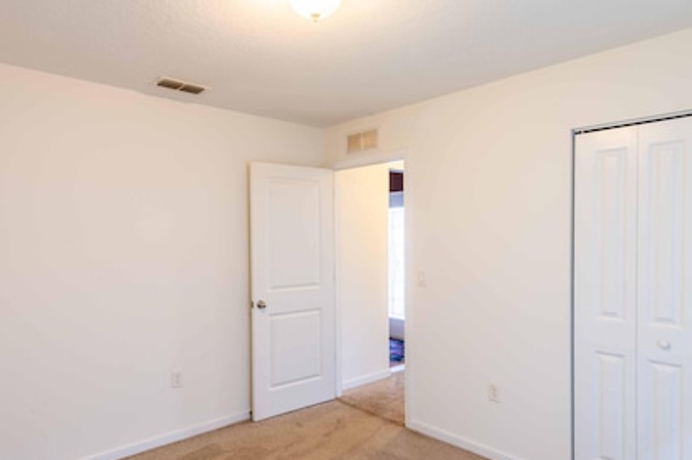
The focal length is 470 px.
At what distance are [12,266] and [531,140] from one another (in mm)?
3139

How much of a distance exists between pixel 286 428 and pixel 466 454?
1.29m

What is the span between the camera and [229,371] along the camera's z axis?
3.54 meters

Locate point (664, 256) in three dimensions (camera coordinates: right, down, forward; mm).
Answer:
(1583, 136, 2442)

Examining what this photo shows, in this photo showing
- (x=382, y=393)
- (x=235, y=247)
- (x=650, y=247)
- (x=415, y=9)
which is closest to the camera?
(x=415, y=9)

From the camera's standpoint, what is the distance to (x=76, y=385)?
280 centimetres

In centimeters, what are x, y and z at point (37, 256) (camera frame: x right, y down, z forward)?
(-184, 16, 267)

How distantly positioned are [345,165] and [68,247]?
224cm

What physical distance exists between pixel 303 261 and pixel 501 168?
68.4 inches

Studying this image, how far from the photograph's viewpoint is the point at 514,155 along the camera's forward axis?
2.99 metres

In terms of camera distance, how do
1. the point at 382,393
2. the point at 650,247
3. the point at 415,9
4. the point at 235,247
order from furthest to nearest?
the point at 382,393 > the point at 235,247 > the point at 650,247 > the point at 415,9

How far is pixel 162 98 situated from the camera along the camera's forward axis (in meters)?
3.22

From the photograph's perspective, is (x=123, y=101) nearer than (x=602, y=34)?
No

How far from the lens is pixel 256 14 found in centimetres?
208

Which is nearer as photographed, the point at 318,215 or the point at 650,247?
the point at 650,247

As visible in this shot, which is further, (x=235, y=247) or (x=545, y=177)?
(x=235, y=247)

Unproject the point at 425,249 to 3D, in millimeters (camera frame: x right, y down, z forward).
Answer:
(570, 147, 3456)

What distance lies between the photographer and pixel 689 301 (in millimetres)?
2372

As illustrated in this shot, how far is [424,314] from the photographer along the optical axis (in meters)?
3.46

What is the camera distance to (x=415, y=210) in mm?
3524

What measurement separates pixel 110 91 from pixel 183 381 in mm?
2048

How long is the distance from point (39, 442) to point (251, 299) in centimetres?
164

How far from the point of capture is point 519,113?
9.74ft
